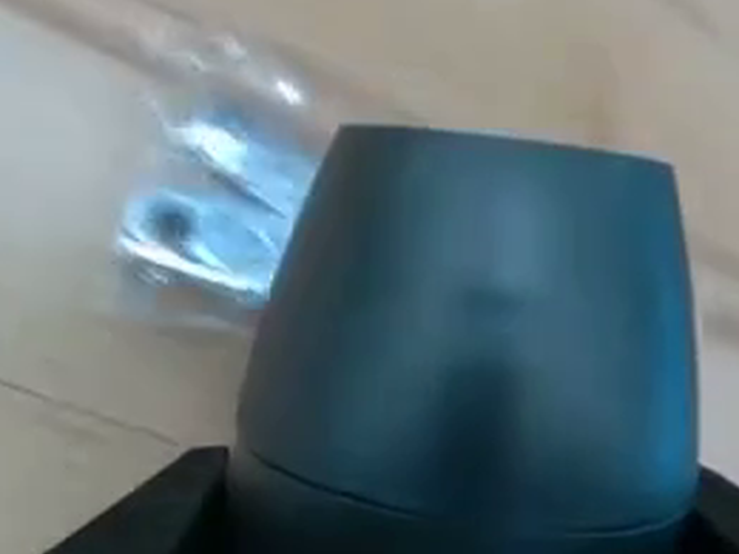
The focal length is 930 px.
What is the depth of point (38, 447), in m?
0.123
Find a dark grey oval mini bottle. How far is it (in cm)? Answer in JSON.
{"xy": [467, 379], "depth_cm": 7.4}
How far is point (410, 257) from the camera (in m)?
0.078
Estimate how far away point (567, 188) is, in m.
0.078
